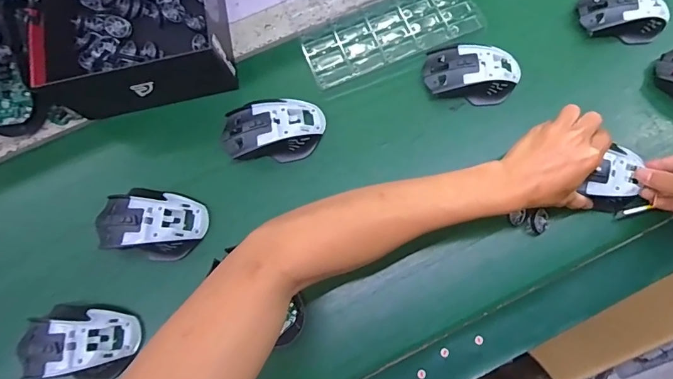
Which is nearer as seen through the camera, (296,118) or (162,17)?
(296,118)

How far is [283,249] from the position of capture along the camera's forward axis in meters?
0.356

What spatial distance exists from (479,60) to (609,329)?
0.389 m

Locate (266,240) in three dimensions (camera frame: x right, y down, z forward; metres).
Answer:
(-0.056, 0.041, 0.363)

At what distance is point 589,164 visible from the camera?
384mm

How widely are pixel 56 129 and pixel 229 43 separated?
0.231 metres

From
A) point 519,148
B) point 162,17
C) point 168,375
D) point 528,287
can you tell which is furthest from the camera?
point 162,17

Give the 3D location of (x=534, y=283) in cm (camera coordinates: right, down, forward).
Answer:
(21.5, 10.2, 44.9)

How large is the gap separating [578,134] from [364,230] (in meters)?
0.224

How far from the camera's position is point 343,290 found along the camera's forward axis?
1.539ft

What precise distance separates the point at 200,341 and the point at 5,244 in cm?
34.1

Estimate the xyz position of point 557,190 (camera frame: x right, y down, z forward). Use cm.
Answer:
(21.0, 0.1, 38.9)

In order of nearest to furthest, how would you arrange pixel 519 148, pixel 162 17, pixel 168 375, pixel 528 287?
pixel 168 375
pixel 519 148
pixel 528 287
pixel 162 17

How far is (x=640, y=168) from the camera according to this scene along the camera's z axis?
1.439ft

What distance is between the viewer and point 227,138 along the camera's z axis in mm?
513

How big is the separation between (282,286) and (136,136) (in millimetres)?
310

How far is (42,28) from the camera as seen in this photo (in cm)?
49.2

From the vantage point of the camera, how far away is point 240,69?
1.781ft

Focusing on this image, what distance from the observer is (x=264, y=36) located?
0.552 meters

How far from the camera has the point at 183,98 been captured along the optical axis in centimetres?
53.6

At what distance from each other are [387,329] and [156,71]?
37.1 cm

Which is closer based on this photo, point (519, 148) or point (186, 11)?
point (519, 148)

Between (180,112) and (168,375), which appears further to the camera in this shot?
(180,112)
